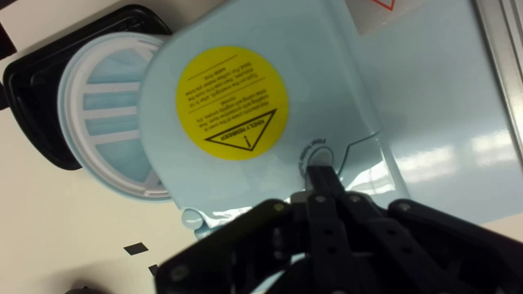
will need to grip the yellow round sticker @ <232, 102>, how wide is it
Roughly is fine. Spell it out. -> seven centimetres
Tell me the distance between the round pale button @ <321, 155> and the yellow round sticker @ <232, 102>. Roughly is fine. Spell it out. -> six centimetres
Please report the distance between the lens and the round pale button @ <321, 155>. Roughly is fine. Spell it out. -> seventeen centimetres
